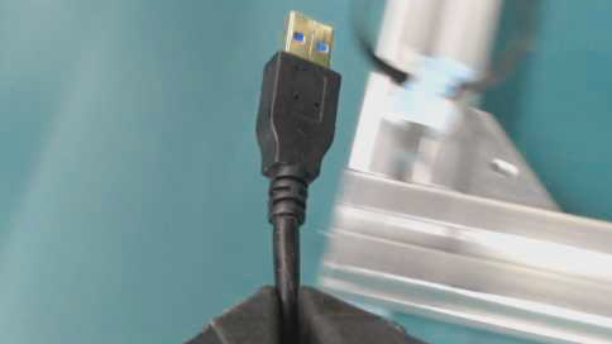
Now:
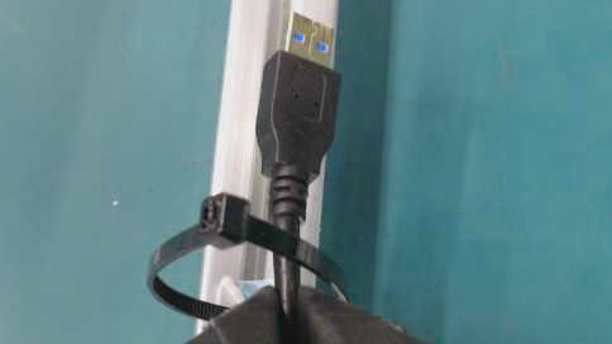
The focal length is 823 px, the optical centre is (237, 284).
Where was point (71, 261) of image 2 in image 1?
[250, 59]
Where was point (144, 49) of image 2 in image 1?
out of view
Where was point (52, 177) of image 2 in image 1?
out of view
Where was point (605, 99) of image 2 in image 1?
out of view
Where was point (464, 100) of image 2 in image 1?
out of view
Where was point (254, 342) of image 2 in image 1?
on the gripper
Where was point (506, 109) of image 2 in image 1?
out of view
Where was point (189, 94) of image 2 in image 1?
out of view
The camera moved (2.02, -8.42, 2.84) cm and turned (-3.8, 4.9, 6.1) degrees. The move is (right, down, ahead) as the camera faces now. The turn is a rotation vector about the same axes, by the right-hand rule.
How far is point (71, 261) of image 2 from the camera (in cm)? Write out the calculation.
In image 1: (250, 59)
Lens distortion: small
Corrected for the turn = (250, 59) rotated by (3.8, -4.9, -6.1) degrees = (152, 2)
Parallax in y = 2 - 261 = -259 px
Pixels from centre = 2 - 284 = -282 px
Depth = (focal length × move down - pixels from centre × move ahead) / parallax = (823 × (-8.42) - (-282) × 2.84) / (-259) = (-6929.66 - (-800.88)) / (-259) = -6128.78 / (-259) = 23.7 cm
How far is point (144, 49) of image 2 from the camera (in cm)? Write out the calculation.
In image 1: out of view, so can't triangulate
Depth by eye ≈ 25.3 cm
